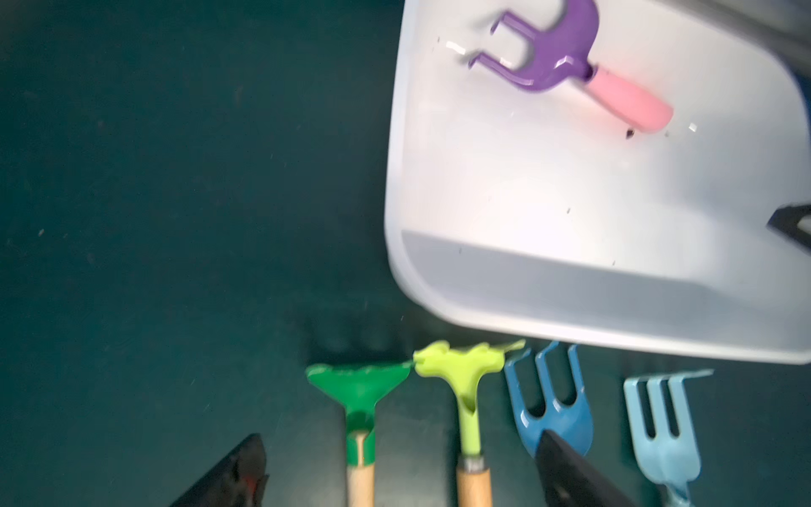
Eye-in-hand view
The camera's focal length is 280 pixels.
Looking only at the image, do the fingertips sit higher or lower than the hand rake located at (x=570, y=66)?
lower
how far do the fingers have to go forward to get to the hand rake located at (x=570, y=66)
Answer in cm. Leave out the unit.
22.1
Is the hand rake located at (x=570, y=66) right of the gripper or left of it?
right
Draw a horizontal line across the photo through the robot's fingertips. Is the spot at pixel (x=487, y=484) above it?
no
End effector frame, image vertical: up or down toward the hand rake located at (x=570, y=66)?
up
